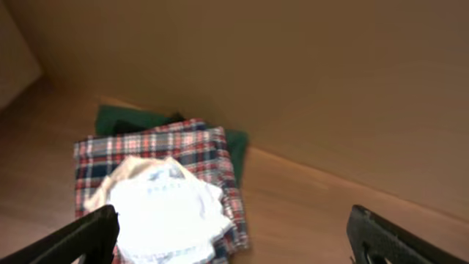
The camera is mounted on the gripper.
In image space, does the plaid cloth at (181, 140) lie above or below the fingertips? Above
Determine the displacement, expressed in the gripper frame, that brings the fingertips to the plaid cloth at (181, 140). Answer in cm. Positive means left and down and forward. [9.0, 11.5, 28.2]
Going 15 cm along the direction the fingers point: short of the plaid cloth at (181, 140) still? Yes
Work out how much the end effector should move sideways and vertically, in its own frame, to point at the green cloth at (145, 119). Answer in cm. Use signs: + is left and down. [17.8, 11.3]
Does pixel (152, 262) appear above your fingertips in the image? No
